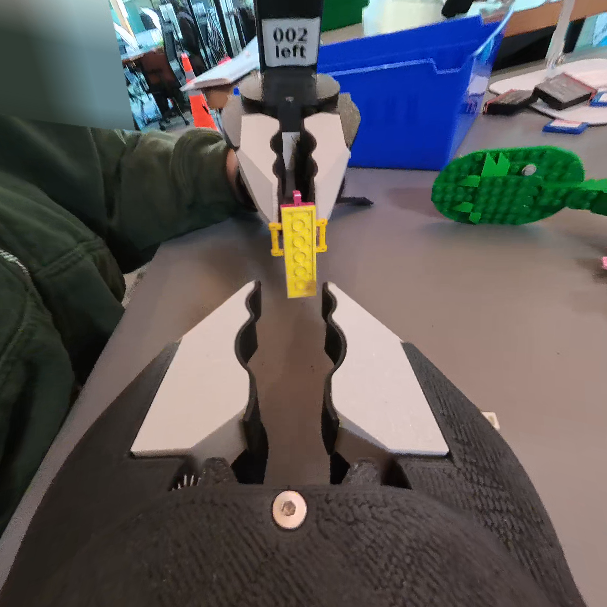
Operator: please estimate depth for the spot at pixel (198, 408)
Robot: Somewhere near 7.1cm.
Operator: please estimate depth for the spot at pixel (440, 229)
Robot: Somewhere near 26.6cm.
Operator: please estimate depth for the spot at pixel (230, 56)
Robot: Somewhere near 136.2cm.
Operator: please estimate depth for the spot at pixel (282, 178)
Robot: Somewhere near 22.2cm.
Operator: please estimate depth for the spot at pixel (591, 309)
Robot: Somewhere near 18.5cm.
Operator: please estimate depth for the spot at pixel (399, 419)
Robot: Somewhere near 7.0cm.
